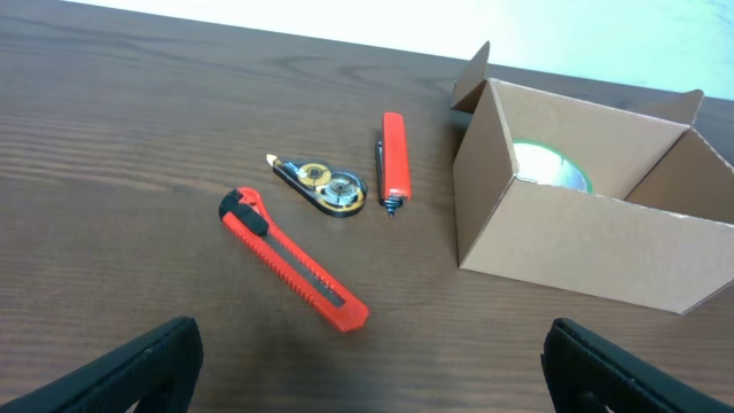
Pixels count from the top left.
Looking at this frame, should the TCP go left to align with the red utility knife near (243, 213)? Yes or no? Yes.
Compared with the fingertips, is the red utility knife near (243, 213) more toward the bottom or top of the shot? Top.
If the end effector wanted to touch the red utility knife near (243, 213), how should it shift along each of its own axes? 94 millimeters left; 54 millimeters down; 176 millimeters forward.
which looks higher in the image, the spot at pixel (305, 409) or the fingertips The fingertips.
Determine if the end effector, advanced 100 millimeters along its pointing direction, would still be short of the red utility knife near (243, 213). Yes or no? Yes.
